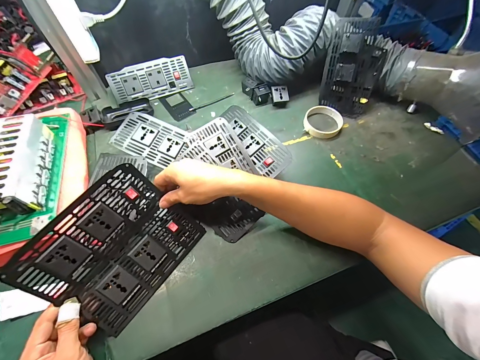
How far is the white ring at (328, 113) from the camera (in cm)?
50.6
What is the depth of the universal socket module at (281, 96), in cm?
53.5
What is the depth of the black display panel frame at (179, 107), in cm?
54.5
